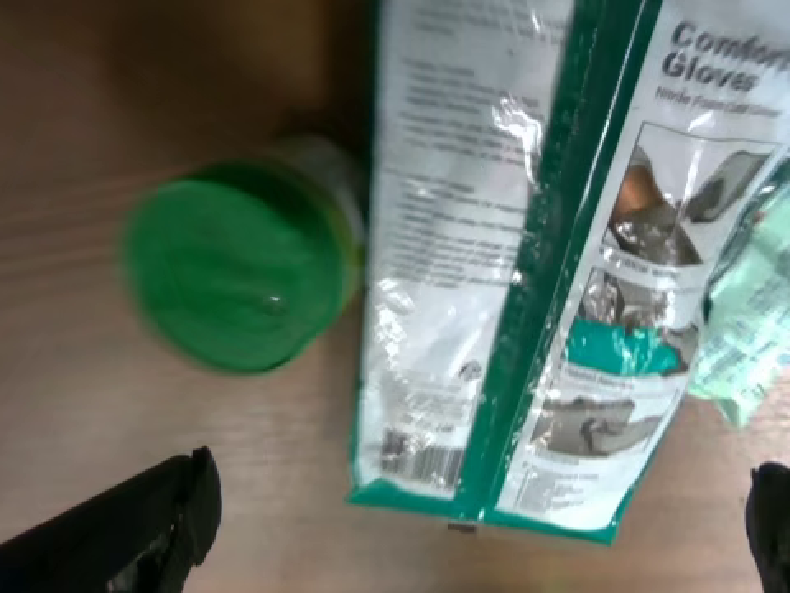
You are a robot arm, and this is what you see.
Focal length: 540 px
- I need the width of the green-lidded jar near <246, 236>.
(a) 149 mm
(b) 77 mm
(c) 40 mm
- b
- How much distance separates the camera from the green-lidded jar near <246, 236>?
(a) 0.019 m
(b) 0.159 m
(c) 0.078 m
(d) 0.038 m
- b
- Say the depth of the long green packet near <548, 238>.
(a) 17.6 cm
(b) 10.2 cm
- a
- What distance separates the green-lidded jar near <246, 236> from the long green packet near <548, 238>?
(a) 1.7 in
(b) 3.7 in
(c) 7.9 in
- b
